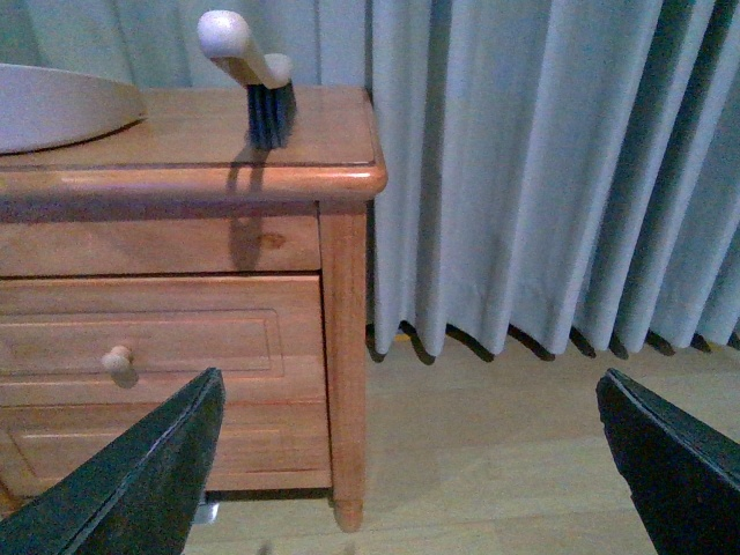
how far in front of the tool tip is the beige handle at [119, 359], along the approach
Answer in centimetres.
25.1 centimetres ahead.
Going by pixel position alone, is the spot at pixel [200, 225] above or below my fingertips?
The spot at pixel [200, 225] appears above the fingertips in the photo.
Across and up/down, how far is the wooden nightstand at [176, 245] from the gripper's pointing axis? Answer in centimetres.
The gripper should go 17.0 centimetres left and 9.5 centimetres down.
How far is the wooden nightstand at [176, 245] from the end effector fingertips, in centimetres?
33.3 centimetres from the fingertips.
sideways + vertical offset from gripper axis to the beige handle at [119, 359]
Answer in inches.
The sideways and vertical offset from the gripper's axis to the beige handle at [119, 359] is 9.4 inches left and 7.9 inches down.
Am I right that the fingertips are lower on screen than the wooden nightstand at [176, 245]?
Yes.
